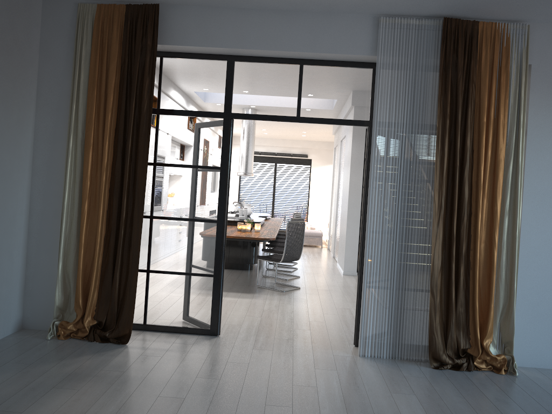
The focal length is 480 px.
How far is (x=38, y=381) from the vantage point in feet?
10.9

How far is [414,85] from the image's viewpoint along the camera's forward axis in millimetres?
4280

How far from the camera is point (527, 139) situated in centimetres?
427

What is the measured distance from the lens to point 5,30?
392cm

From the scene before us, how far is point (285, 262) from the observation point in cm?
697

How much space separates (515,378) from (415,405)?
1218 mm

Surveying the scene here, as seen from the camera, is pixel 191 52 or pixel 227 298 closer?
pixel 191 52

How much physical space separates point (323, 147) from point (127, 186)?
13.2 meters

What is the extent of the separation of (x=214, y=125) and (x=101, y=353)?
7.37 ft

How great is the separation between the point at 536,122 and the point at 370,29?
170cm

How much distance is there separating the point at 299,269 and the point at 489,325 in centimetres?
513

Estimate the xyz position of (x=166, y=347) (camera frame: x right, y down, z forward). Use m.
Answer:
(-0.96, 1.34, 4.17)

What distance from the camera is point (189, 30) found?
14.4 feet

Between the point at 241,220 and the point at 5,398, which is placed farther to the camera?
the point at 241,220

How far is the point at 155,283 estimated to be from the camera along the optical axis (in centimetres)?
462

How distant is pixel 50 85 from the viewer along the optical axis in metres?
4.44

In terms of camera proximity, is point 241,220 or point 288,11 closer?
point 288,11

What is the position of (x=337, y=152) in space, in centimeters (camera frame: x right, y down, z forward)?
(155, -107, 1207)

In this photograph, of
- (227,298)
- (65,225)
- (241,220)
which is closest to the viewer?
(65,225)

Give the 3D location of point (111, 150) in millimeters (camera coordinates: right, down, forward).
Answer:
(-1500, -404, 4352)

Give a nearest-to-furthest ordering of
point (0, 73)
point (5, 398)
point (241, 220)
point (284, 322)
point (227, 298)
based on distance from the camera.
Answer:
point (5, 398), point (0, 73), point (284, 322), point (227, 298), point (241, 220)

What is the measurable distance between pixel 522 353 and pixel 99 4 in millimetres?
4962

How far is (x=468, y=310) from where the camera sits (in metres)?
4.17
